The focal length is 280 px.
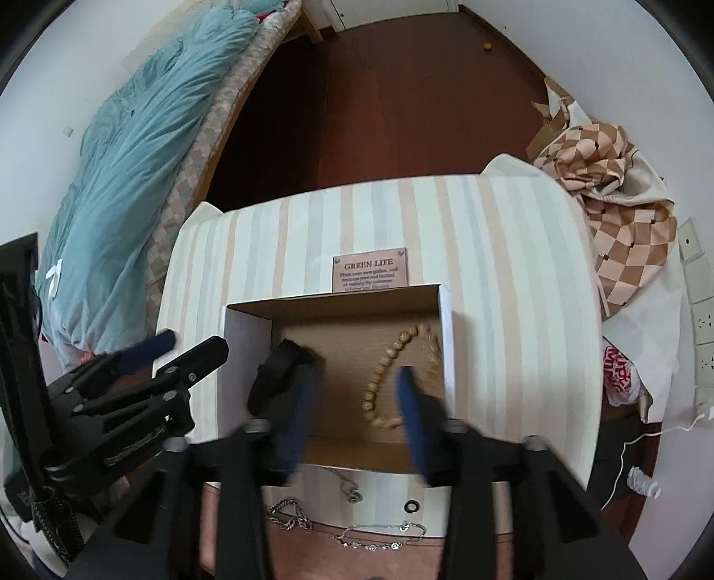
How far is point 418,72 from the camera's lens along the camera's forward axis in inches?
36.00

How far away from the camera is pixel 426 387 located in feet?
0.720

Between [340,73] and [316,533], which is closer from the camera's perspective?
[316,533]

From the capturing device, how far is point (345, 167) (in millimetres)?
886

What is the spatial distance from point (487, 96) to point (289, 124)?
887mm

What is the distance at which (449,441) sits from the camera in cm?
7.4

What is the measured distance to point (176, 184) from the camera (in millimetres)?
453

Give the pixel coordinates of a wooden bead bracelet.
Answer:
(388, 370)

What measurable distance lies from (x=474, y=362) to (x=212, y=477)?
0.678 ft

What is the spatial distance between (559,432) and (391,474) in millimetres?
157

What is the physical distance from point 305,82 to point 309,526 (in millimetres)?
1745

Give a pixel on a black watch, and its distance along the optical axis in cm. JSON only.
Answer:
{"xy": [279, 373], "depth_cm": 21.3}

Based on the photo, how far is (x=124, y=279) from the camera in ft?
1.116

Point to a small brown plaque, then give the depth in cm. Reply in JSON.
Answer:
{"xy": [371, 270], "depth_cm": 26.2}

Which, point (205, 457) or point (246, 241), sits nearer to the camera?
point (205, 457)

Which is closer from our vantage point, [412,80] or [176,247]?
[176,247]

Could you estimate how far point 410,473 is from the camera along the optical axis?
0.474 ft

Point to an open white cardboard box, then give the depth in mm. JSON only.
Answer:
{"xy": [246, 348], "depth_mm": 237}

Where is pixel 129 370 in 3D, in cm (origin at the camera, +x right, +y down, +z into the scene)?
(-16.5, 4.9, 14.6)

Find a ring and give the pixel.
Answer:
(411, 507)

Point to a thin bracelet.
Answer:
(379, 538)

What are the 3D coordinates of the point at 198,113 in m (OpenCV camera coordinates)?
(-0.376, -0.457, 0.465)

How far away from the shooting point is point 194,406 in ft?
0.983
